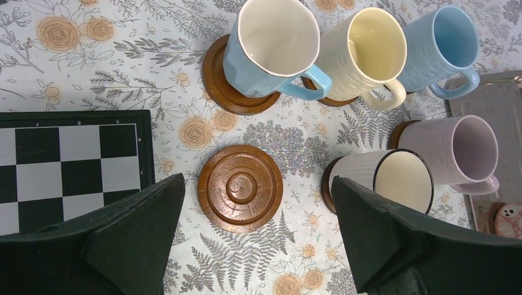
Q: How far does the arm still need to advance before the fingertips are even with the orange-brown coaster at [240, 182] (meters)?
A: 0.102 meters
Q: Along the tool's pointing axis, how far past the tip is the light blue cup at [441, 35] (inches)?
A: 12.0 inches
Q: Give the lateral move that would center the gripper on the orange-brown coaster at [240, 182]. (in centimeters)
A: 2.6 centimeters to the left
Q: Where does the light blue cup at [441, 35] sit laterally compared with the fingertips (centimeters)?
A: 27.1 centimeters to the right
